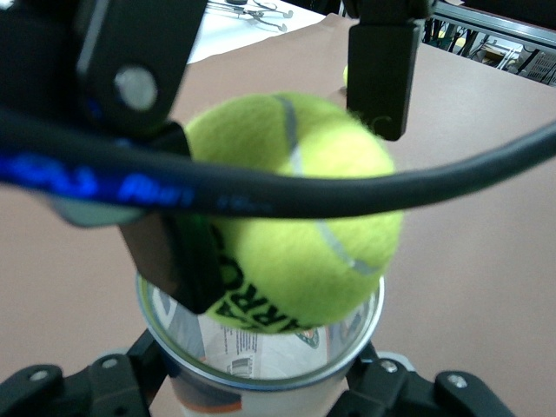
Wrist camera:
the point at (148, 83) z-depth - 0.065 m.
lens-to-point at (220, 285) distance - 0.093 m.
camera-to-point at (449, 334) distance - 0.319 m.
